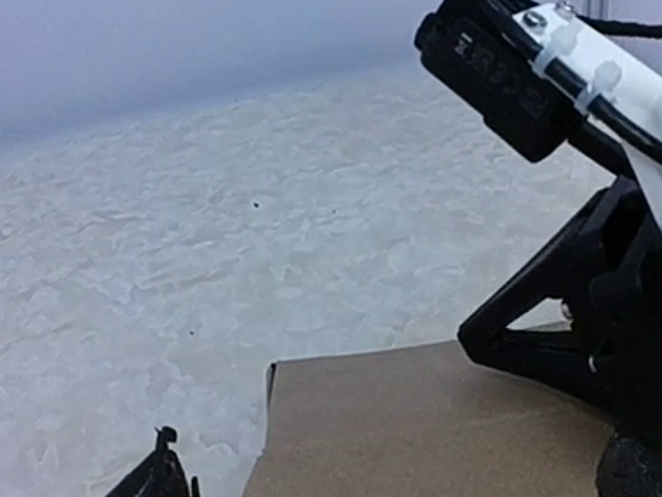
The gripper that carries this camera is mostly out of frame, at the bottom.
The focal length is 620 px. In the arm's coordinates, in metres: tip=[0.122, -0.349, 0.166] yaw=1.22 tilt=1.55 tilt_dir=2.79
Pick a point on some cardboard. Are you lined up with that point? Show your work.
Cardboard: pixel (413, 464)
Spot straight below the gripper: below the image
Gap right in the image: about 0.007 m
Gap up in the image: about 0.066 m
Image right, in the arm's axes = (cos(yaw), sin(yaw)) = (cos(1.22), sin(1.22)) = (0.344, 0.939)
Image up, in the arm's axes = (-sin(yaw), cos(yaw)) = (-0.939, 0.344)
Move = gap right * image right + gap up * image up = 0.007 * (0.344, 0.939) + 0.066 * (-0.939, 0.344) = (-0.060, 0.029) m
Goal = tip + move = (0.122, -0.349) + (-0.060, 0.029) = (0.062, -0.320) m
Distance to move = sqrt((-0.060)^2 + 0.029^2) = 0.067 m
Lined up (within 0.02 m)? 0.067 >= 0.02, so no
